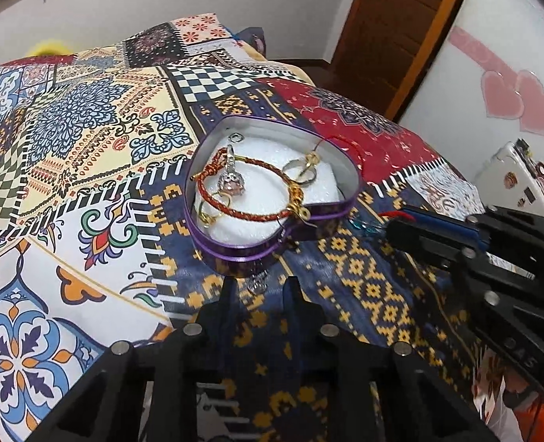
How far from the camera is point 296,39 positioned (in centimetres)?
147.6

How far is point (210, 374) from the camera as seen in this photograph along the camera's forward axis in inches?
2.49

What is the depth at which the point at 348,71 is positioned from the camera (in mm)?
1655

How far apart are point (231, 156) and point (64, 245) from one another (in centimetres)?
12.6

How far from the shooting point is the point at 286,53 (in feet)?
5.115

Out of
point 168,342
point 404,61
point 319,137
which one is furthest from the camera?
point 404,61

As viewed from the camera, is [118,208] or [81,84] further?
[81,84]

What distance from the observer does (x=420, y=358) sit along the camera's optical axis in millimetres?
57

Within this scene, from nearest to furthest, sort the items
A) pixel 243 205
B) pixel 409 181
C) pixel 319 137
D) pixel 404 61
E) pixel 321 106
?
pixel 243 205
pixel 319 137
pixel 409 181
pixel 321 106
pixel 404 61

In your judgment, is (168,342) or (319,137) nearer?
(168,342)

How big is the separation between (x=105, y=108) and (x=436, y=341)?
1.064 ft

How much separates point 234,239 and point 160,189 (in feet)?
0.264

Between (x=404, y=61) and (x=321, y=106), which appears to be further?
(x=404, y=61)

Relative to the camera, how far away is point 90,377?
45mm

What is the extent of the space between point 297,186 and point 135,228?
100 mm

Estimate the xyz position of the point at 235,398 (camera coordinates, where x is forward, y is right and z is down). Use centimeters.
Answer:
(8.9, -1.6, 8.3)

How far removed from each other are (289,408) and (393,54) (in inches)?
75.68

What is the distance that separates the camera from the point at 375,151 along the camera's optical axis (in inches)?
7.63

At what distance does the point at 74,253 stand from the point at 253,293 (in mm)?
115

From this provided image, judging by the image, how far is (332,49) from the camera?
5.418 feet

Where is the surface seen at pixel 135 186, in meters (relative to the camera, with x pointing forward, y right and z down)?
(0.147, -0.095, -0.024)

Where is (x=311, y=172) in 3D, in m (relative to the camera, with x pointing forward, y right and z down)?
(0.143, 0.024, -0.029)

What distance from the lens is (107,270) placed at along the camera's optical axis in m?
0.114
